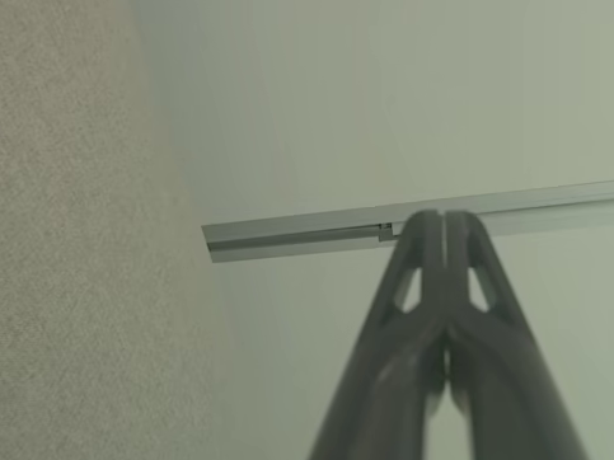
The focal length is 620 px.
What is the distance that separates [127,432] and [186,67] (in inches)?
19.78

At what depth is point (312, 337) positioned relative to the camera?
3.084 feet

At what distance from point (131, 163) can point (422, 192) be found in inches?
18.80

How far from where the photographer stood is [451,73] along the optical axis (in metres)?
0.714

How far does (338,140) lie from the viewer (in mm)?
773

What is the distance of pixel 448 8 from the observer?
2.218ft

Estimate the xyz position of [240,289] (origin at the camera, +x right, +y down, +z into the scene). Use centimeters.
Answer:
(-8.6, 8.0, 91.0)

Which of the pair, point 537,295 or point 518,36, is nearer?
point 518,36

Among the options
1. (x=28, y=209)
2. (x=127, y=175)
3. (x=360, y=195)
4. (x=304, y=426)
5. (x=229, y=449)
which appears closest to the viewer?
(x=28, y=209)

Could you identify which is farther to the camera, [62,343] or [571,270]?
[571,270]

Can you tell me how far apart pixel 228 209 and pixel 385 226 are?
0.203m

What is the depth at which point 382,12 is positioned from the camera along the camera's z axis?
0.689m

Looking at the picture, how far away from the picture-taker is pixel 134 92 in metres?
0.405

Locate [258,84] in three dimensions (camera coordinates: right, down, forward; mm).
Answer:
(-54, -172, 749)

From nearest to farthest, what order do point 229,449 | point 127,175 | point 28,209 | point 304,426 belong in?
1. point 28,209
2. point 127,175
3. point 229,449
4. point 304,426

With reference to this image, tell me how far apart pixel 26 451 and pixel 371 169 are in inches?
22.77

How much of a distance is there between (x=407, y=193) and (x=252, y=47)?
26.0 cm

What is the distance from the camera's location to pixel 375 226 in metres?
0.833

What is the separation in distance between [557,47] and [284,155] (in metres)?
0.360

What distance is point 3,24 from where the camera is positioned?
28.1cm

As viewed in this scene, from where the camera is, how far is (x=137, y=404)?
35.3cm

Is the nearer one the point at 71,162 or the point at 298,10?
the point at 71,162

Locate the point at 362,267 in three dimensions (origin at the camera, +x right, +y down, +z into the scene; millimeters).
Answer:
(79, 51, 872)
